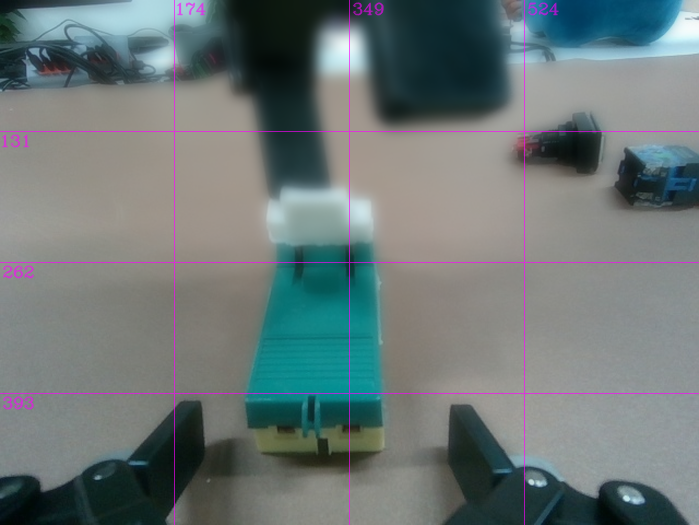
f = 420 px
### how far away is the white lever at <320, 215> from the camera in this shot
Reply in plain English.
Maybe 0.167 metres.

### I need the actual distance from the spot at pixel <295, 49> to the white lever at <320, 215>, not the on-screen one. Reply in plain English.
It's about 0.069 metres.

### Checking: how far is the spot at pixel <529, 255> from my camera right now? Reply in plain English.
Its depth is about 0.241 metres.

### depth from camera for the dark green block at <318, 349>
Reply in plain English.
Estimated at 0.146 metres.

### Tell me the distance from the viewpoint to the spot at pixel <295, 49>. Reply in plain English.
About 0.171 metres from the camera.

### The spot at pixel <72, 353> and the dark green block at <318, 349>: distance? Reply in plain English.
roughly 0.126 metres

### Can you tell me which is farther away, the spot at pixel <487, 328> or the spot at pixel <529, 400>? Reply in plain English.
Looks like the spot at pixel <487, 328>.

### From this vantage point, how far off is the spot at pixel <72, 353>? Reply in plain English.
Estimated at 0.192 metres.

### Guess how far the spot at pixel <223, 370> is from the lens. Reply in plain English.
I'd say 0.181 metres.

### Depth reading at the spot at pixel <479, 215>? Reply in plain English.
Around 0.279 metres.

